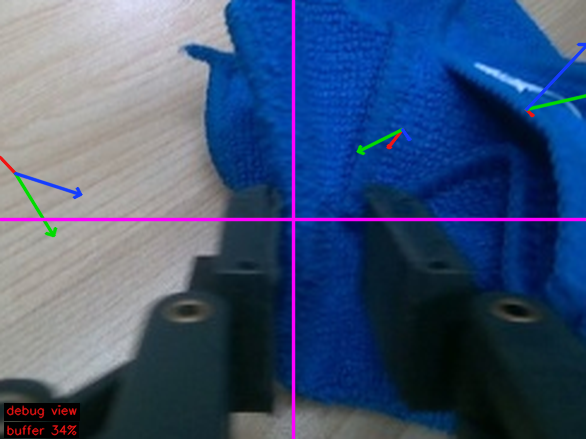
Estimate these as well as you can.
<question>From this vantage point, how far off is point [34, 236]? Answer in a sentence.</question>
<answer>The camera is 12.6 cm from point [34, 236].</answer>
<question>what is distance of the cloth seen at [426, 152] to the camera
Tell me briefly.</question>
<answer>10.7 cm or so.</answer>
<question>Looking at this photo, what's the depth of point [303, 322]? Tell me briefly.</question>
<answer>9.6 cm.</answer>
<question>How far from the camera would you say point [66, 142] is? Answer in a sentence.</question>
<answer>That's 14.1 cm.</answer>
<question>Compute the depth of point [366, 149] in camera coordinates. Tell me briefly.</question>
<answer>Roughly 10.4 cm.</answer>
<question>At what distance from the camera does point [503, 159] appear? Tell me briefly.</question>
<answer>About 10.6 cm from the camera.</answer>
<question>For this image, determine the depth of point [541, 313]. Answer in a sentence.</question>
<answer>I'd estimate 7.0 cm.</answer>
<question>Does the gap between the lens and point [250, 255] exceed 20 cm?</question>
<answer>No.</answer>
